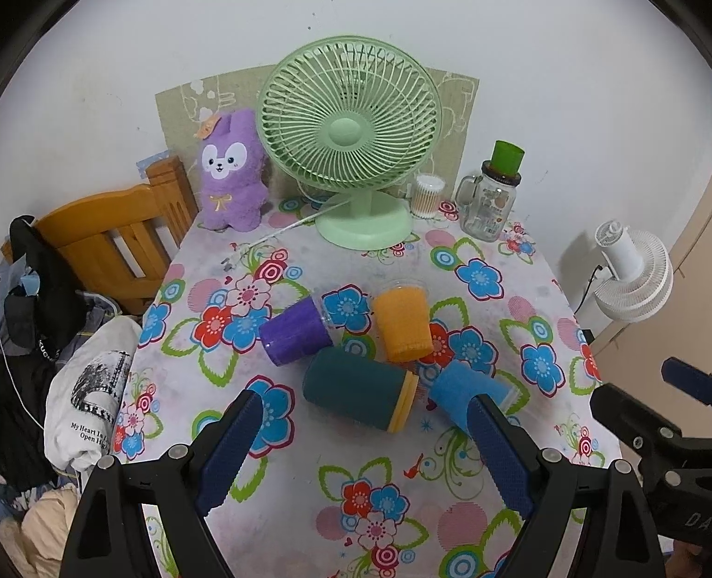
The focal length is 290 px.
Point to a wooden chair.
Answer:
(96,212)

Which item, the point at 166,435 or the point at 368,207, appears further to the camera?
the point at 368,207

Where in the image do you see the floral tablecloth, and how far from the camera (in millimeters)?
[314,510], 219 millimeters

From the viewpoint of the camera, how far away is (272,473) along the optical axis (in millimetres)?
243

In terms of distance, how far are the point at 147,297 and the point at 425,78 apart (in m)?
0.875

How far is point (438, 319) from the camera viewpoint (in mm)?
378

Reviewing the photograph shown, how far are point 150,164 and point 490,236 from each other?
706 millimetres

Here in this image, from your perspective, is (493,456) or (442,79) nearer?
(493,456)

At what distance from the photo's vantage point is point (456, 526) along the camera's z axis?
0.204 m

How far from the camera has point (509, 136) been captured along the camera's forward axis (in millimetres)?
471

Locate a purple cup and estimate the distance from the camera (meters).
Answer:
(295, 331), 0.295 meters

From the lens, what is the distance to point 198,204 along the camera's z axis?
549mm

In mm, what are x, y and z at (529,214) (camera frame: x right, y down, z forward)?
(445, -202, 621)

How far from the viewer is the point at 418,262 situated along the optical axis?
45.2 centimetres

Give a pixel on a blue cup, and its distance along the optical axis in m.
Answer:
(458, 390), 0.258 m

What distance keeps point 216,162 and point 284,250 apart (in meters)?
0.203

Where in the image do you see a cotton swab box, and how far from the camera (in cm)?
(428, 195), 49.6 cm

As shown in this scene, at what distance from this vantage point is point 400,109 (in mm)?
256

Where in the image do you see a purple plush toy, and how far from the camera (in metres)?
[231,173], 0.423 metres

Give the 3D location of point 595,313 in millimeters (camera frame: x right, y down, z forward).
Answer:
(1128, 86, 992)

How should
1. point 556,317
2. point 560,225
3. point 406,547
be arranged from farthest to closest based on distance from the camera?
point 560,225 > point 556,317 > point 406,547

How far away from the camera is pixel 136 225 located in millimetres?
516

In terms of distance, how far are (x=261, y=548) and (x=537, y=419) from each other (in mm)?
357
